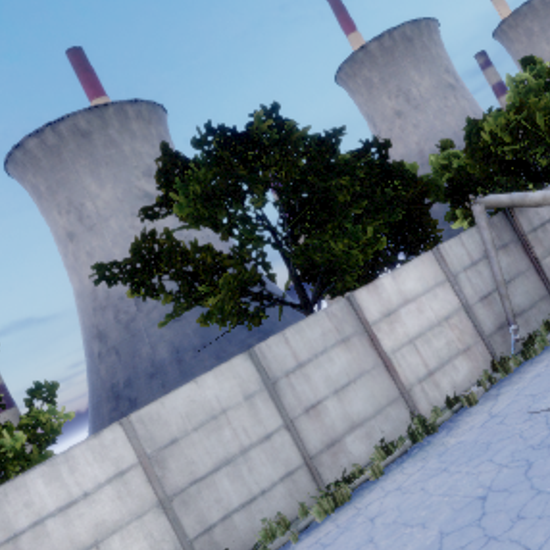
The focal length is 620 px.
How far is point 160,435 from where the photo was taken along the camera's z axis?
1377 cm

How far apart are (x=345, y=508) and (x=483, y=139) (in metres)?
16.1

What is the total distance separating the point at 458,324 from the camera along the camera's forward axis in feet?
53.4

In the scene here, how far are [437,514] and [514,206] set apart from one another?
33.4 feet

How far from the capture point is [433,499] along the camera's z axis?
1064 cm

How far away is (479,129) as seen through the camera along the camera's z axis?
916 inches

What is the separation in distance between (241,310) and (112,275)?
3.71 metres

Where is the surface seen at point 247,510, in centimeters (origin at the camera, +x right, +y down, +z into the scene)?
(-43, 491, 1386)

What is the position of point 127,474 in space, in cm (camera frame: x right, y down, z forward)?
(-274, 388, 1347)

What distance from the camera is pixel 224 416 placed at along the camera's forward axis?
1417 cm

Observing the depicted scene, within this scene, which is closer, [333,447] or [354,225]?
[333,447]

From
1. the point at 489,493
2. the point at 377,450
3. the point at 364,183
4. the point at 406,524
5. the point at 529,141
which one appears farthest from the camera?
the point at 529,141

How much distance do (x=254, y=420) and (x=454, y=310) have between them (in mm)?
6054

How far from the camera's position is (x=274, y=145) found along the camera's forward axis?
16.1 meters

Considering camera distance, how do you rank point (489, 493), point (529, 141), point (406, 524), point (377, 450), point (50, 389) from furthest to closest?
point (529, 141) → point (50, 389) → point (377, 450) → point (406, 524) → point (489, 493)

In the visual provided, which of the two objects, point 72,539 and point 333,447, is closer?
point 72,539

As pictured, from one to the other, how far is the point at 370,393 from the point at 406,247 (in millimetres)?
8939

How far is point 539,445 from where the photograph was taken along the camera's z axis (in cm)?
1004

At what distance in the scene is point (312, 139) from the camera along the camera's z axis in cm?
1842

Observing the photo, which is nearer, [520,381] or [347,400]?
[520,381]

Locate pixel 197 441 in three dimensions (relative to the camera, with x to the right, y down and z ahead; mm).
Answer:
(-1478, 3441, 13924)

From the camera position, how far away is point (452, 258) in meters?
16.6

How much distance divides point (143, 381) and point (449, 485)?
7747 centimetres
